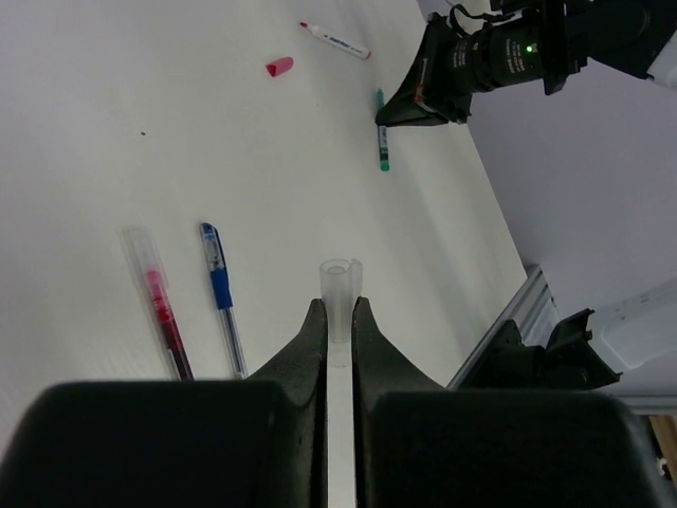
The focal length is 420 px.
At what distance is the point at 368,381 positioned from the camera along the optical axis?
0.077 meters

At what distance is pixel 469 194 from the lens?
2.148 ft

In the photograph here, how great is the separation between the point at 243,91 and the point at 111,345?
0.243m

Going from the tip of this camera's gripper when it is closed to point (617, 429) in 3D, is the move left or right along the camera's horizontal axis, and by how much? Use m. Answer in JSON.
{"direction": "right", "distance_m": 0.023}

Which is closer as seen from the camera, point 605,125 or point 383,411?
point 383,411

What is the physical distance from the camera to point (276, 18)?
0.430 meters

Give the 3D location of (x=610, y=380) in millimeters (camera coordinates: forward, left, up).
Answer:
(449, -291, -136)

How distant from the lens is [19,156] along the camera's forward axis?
24.1cm

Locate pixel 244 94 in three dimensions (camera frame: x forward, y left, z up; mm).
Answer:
(375, 90, 146)

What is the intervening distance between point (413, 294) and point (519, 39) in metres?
0.275

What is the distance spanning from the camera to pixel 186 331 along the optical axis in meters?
0.285

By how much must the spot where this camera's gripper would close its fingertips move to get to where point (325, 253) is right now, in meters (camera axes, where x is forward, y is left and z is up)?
(0.249, 0.017, 0.021)

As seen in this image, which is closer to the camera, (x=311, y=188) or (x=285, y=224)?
(x=285, y=224)

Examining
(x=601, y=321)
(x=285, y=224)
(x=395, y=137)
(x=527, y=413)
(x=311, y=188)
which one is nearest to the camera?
(x=527, y=413)

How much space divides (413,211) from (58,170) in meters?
0.378

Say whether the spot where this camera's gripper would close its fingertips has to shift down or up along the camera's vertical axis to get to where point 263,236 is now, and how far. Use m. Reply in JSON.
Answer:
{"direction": "up", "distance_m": 0.035}

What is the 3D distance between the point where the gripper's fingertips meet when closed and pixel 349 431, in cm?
10.1

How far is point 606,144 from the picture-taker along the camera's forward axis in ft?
2.170

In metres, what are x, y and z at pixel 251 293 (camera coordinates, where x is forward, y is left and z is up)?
(0.329, 0.074, -0.030)

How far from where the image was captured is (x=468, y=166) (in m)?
0.676

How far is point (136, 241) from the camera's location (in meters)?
0.276

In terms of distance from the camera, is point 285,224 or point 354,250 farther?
point 354,250

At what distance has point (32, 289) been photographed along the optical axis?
0.753ft

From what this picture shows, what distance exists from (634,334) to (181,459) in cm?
50.7

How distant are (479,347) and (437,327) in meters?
0.098

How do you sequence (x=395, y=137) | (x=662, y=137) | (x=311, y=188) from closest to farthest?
1. (x=311, y=188)
2. (x=395, y=137)
3. (x=662, y=137)

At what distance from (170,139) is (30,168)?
0.313ft
